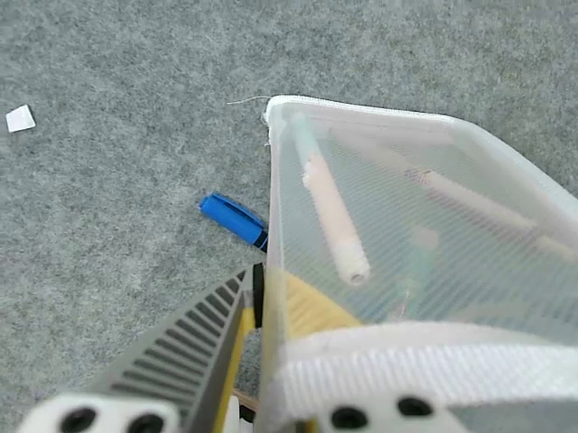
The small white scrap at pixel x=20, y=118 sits 22.6 cm from the camera.
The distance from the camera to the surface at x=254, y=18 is 23.4 cm.
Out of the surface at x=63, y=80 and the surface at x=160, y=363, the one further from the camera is the surface at x=63, y=80.
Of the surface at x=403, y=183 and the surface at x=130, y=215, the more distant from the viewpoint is the surface at x=130, y=215.
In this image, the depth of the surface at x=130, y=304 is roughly 24.3 cm.
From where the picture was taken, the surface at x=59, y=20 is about 22.3 cm away.
